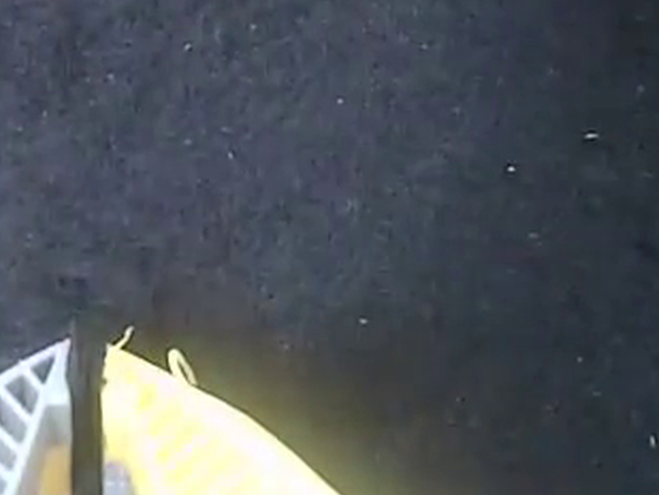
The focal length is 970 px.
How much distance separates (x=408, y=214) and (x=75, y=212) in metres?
0.048

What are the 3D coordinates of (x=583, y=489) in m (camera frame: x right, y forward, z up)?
(0.035, 0.145, -0.034)

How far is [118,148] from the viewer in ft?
0.446

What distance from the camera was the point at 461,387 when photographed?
0.143 metres

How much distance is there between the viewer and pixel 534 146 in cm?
14.7

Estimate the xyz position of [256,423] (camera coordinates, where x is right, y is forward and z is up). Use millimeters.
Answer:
(-10, 138, -25)

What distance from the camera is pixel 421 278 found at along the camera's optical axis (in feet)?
0.468

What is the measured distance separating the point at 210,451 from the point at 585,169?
75 mm

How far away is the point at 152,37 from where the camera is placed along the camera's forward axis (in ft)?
0.450

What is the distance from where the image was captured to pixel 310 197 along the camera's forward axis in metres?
0.141

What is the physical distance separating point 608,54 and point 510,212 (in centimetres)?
2.8

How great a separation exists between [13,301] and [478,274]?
0.066 metres

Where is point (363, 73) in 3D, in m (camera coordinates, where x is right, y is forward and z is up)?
(0.005, 0.143, 0.025)

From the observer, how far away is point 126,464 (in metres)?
0.107

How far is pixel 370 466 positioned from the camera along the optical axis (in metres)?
0.139

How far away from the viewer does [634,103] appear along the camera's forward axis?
0.150 meters

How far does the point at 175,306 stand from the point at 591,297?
60 mm

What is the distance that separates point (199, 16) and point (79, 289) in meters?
0.043
